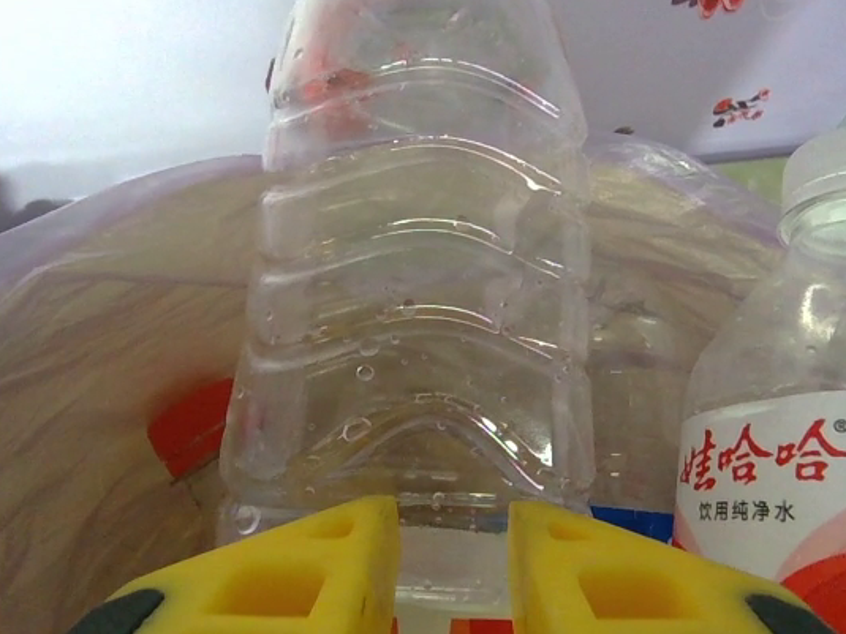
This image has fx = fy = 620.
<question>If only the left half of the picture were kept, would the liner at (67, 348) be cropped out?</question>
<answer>No.</answer>
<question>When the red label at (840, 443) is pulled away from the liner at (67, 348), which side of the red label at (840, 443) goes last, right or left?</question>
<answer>Left.</answer>
